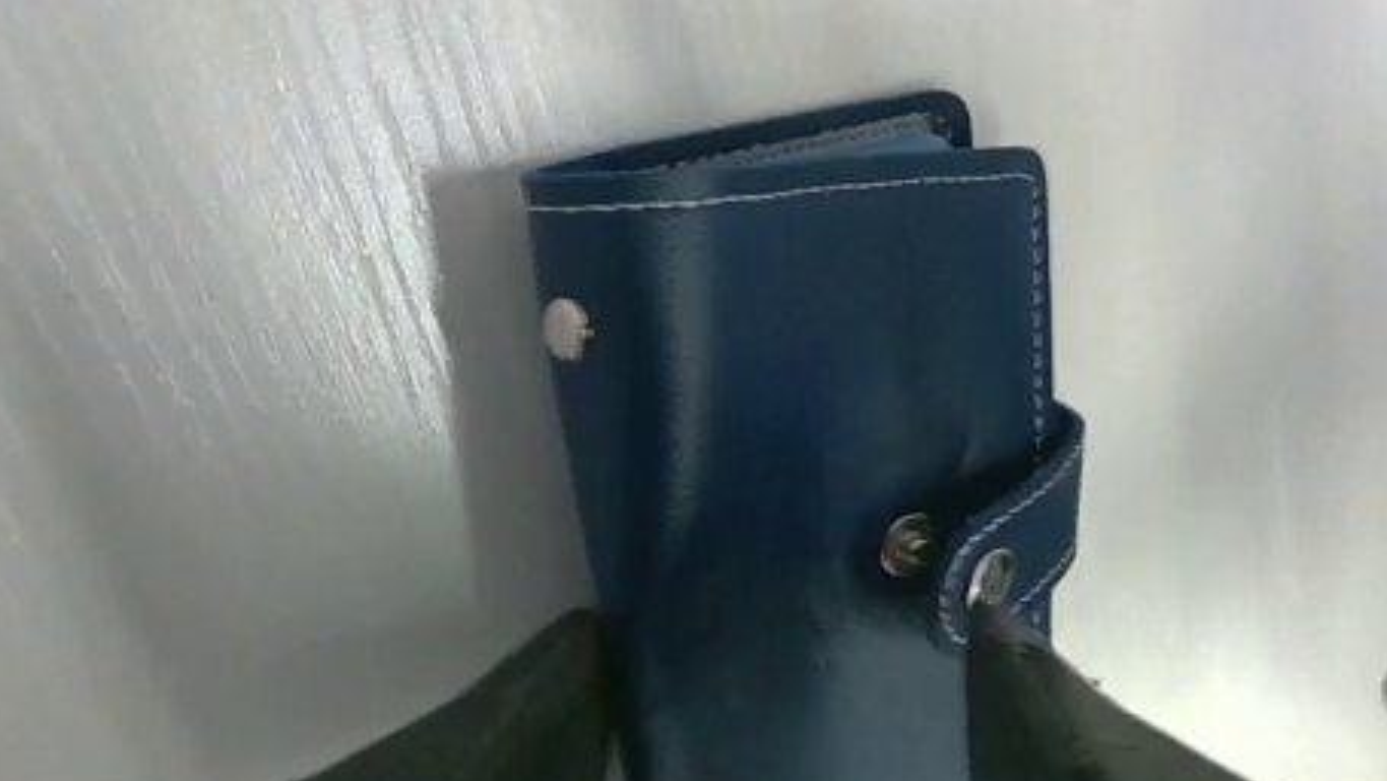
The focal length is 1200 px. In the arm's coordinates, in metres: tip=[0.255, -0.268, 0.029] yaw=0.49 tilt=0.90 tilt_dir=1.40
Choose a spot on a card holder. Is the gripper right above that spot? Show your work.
Card holder: at (803, 453)
Spot straight below the gripper: (779, 637)
Error right in the picture ~ 0.001 m
Error up in the picture ~ 0.023 m
Picture right, in the arm's axes = (cos(yaw), sin(yaw)) = (cos(0.49), sin(0.49)) = (0.882, 0.471)
Picture up, in the arm's axes = (-sin(yaw), cos(yaw)) = (-0.471, 0.882)
Move = error right * picture right + error up * picture up = 0.001 * (0.882, 0.471) + 0.023 * (-0.471, 0.882) = (-0.010, 0.021) m
Target = tip + move = (0.255, -0.268) + (-0.010, 0.021) = (0.245, -0.247) m
Distance to move = sqrt((-0.010)**2 + 0.021**2) = 0.023 m
Lined up (within 0.02 m)? 0.023 >= 0.02, so no
